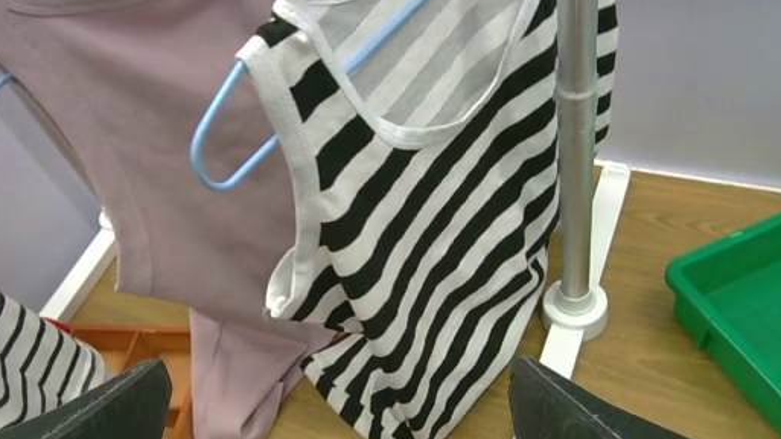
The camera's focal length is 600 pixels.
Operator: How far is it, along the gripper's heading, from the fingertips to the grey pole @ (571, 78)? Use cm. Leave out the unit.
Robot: 25.1
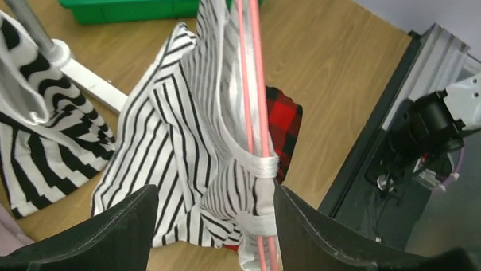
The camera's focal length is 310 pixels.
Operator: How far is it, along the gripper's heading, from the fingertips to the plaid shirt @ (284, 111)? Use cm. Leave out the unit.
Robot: 29.6
